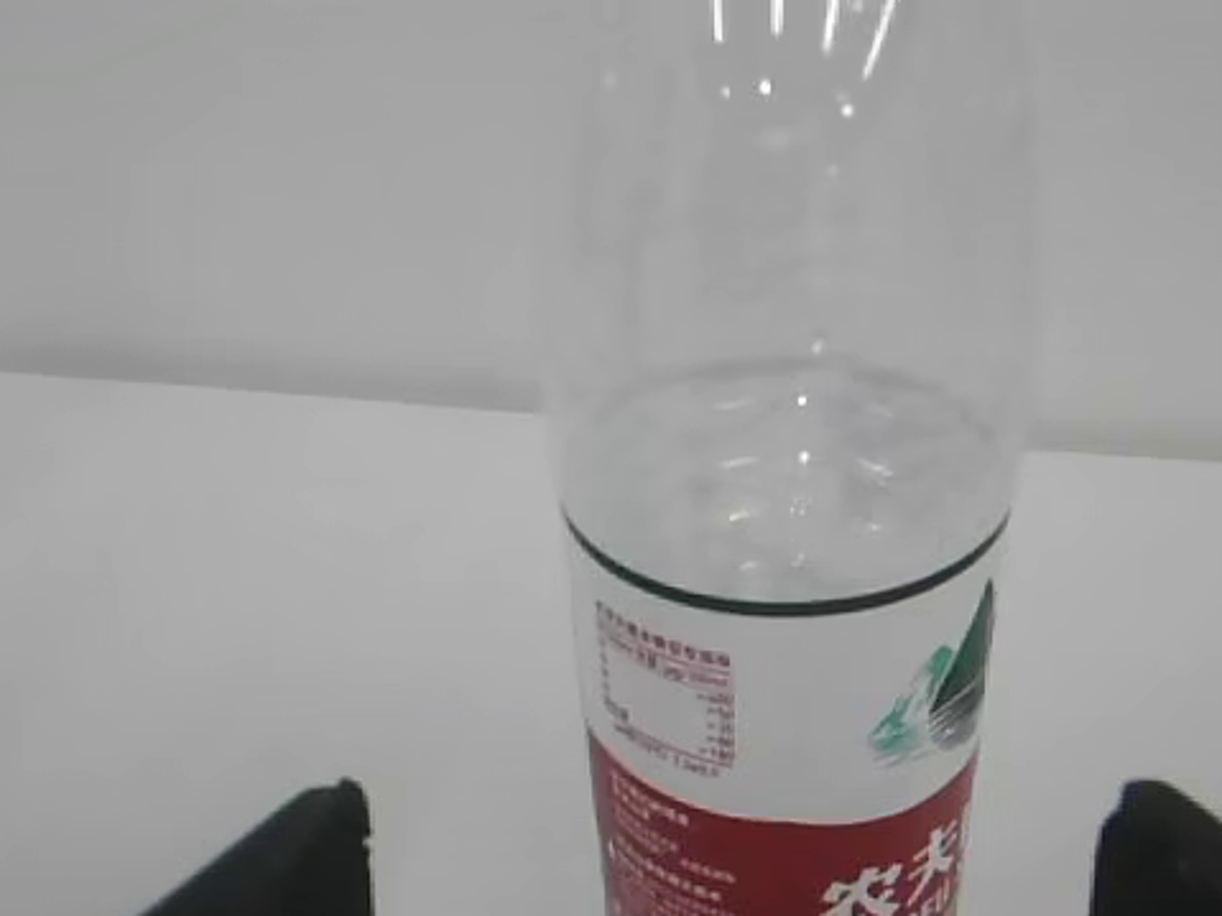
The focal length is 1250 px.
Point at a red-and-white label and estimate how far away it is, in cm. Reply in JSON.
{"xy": [784, 759], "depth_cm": 16.2}
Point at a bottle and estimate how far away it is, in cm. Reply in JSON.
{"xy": [789, 281], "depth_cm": 41.5}
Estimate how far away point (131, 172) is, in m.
0.427
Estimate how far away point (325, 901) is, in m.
0.099
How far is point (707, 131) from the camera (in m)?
0.389
